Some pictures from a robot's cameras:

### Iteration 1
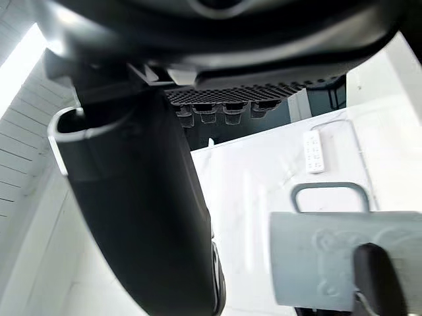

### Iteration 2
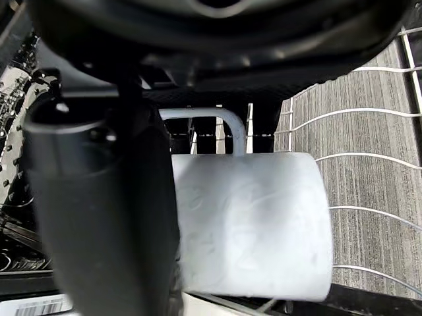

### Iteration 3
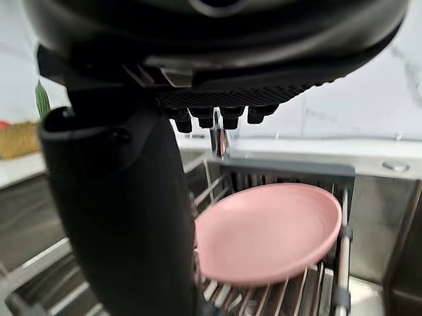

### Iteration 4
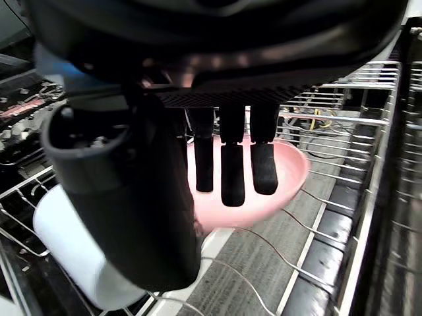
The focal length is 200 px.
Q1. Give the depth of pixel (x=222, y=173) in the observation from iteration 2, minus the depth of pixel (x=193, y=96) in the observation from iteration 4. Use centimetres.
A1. 2.4 centimeters.

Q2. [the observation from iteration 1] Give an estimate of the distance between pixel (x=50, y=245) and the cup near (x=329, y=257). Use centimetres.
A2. Around 184.7 centimeters.

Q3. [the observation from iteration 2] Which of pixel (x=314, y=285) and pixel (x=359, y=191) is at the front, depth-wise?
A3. Pixel (x=314, y=285).

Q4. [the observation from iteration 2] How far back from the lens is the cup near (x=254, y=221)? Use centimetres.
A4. Around 8.1 centimeters.

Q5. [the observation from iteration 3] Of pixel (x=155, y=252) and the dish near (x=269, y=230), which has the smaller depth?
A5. Pixel (x=155, y=252).

